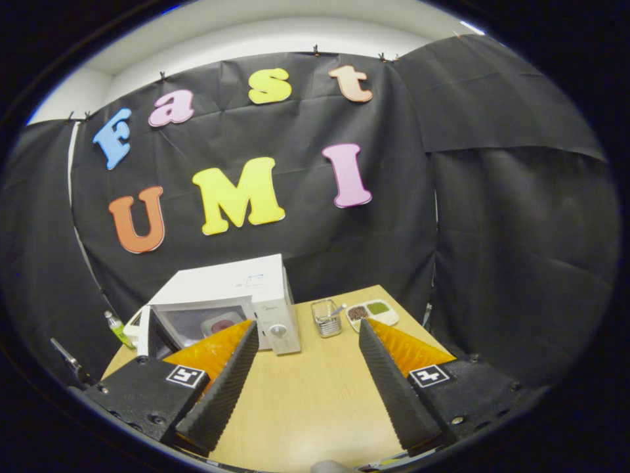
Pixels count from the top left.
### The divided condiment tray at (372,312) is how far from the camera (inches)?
27.3

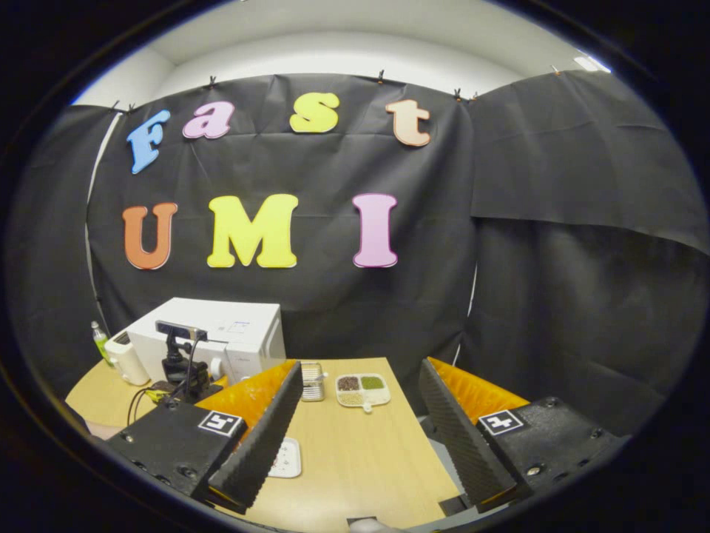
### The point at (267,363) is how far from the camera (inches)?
21.5

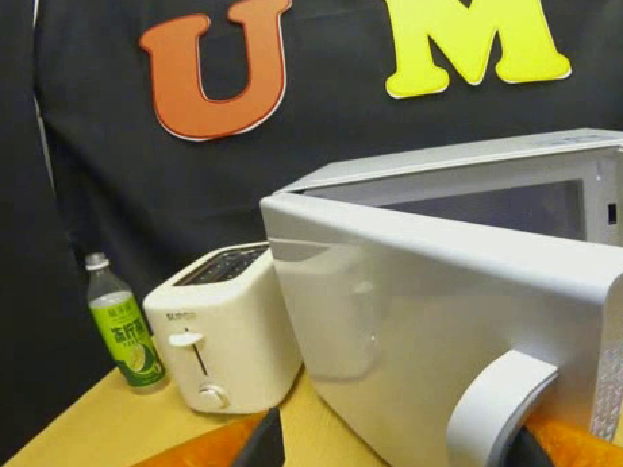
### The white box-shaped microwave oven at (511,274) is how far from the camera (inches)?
4.9

